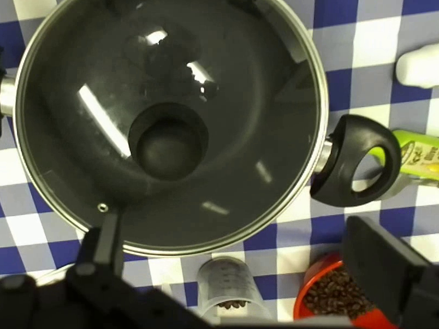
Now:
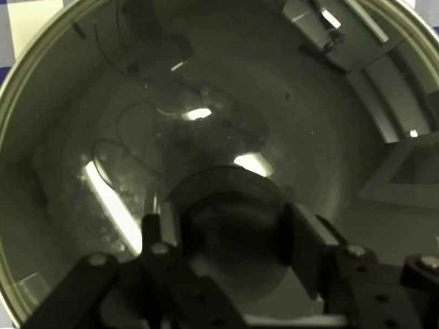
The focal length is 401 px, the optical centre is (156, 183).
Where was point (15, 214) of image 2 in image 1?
[36, 135]
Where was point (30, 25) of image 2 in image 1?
out of view
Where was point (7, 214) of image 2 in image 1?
[31, 135]
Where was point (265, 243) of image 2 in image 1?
[186, 146]
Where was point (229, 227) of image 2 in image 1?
[165, 139]
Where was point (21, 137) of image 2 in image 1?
[34, 84]
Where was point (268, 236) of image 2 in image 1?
[188, 142]
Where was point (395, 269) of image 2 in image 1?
on the gripper
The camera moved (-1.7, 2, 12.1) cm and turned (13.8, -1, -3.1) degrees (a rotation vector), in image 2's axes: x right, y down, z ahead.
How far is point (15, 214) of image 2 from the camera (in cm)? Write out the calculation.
Same point in image 1: (36, 135)
Lens distortion: small
With the camera's turn undone = (36, 135) rotated by (-13.8, 1, 3.1) degrees = (44, 226)
Parallax in x = 44 - 15 = 29 px
Pixels from centre = 44 - 156 = -112 px
Depth = (focal length × move right - pixels from centre × move ahead) / parallax = (401 × (-1.7) - (-112) × 12.1) / 29 = (-681.7 - (-1355.2)) / 29 = 673.5 / 29 = 23.2 cm
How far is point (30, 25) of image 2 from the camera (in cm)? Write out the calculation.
Same point in image 1: out of view, so can't triangulate
Depth ≈ 28.7 cm
